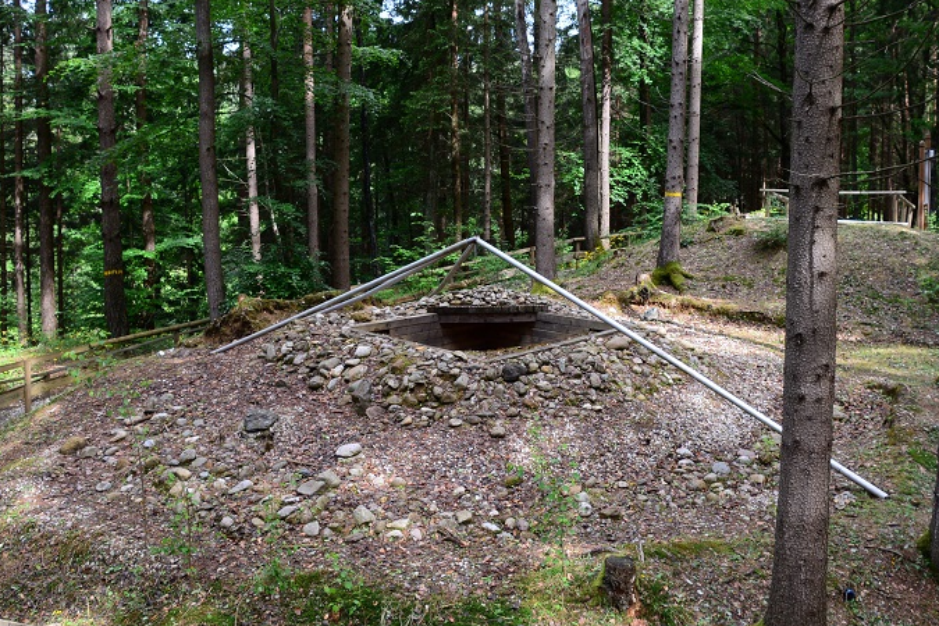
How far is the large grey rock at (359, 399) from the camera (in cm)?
668.0
